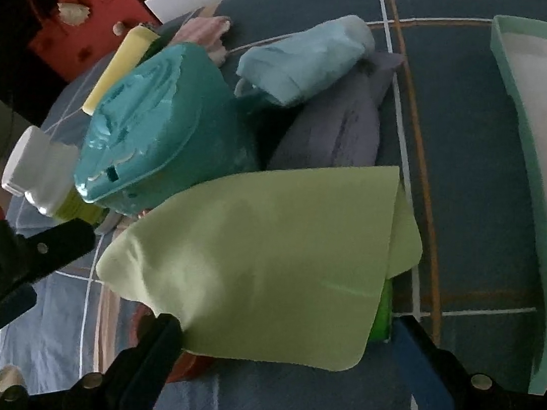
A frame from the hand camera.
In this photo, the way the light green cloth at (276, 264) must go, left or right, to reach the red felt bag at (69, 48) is left.
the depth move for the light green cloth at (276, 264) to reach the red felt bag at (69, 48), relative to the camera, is farther
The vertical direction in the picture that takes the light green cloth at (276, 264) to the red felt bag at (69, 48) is up.
